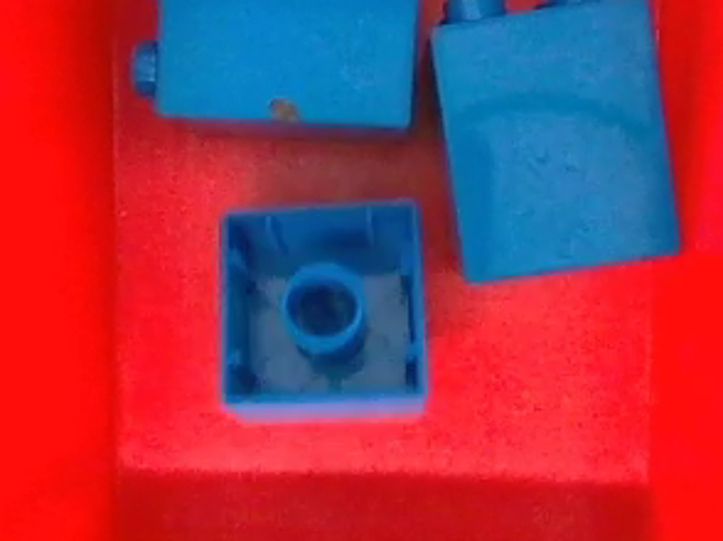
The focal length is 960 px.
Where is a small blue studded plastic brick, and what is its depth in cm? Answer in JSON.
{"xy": [323, 288], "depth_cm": 15.5}
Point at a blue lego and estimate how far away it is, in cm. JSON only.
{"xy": [286, 1], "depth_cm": 14.1}
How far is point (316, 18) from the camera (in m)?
0.140
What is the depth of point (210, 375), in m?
0.178
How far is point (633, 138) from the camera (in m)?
0.138
